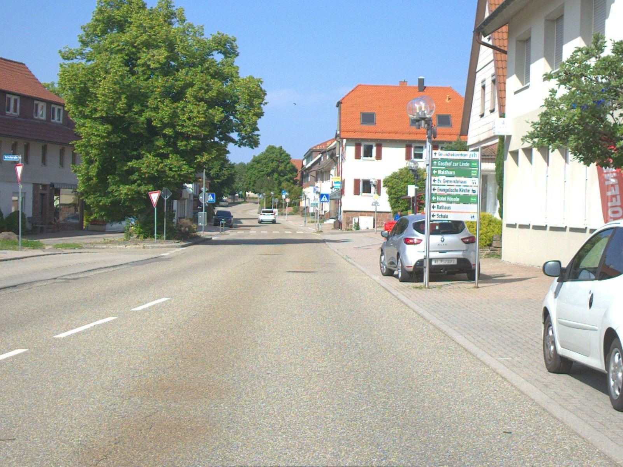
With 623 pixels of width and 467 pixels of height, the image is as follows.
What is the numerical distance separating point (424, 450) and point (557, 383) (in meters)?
3.70

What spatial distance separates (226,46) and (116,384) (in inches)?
2154

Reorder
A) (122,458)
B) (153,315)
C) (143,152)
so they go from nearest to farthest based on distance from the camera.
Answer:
(122,458), (153,315), (143,152)

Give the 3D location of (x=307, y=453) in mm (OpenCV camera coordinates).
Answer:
(-30, 1406, 8560)

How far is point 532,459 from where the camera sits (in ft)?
27.5

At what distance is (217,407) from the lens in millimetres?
10703

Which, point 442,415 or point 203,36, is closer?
point 442,415

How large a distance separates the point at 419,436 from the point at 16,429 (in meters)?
2.87

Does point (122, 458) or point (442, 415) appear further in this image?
point (442, 415)

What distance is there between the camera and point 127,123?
62.2 m

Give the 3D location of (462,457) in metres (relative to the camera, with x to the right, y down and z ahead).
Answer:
(0.97, 1.42, 8.55)

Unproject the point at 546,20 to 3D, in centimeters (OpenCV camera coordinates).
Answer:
(593, -534, 3366)

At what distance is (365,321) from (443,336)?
8.51 feet

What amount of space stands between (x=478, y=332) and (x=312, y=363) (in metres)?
3.95

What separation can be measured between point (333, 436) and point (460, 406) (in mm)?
1794

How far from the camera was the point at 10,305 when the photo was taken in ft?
73.9

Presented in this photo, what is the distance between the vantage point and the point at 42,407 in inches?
419

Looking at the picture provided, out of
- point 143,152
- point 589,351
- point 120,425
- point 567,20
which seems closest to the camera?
point 120,425

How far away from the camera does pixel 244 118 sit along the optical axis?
63812mm

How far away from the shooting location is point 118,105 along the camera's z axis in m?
59.2

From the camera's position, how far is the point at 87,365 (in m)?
13.4

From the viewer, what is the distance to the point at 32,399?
11048 millimetres

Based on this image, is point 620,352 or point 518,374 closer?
point 620,352
